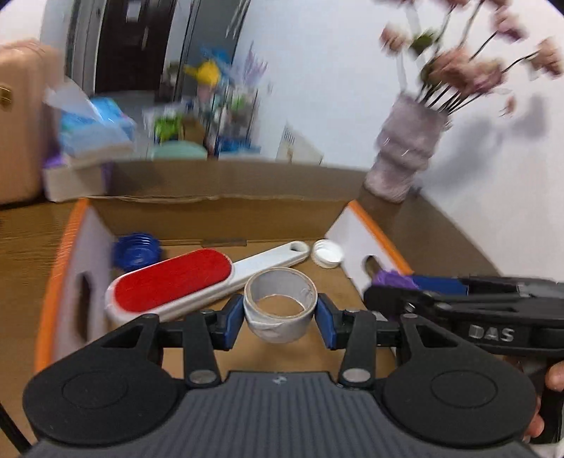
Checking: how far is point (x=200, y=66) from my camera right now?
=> 6.7 ft
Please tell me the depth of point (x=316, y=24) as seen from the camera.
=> 3.5 ft
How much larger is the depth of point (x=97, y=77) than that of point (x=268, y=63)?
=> 4.1 ft
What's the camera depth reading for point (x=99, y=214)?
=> 0.7 ft
